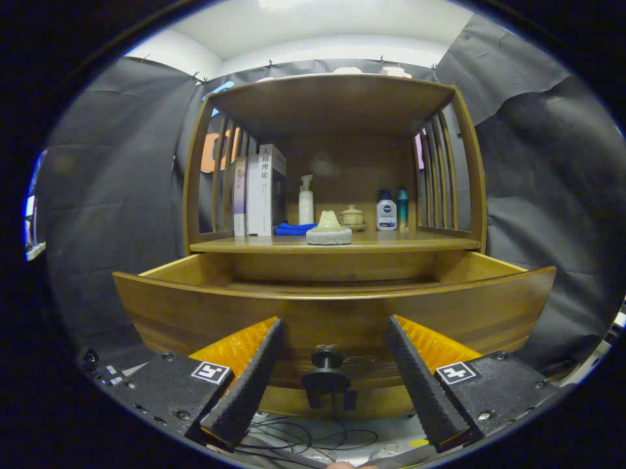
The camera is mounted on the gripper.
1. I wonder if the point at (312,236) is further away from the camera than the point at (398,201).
No
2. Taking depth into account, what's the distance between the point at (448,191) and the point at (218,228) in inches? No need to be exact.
22 inches
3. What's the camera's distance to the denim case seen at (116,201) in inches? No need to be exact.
Not in this picture
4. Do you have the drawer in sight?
Yes
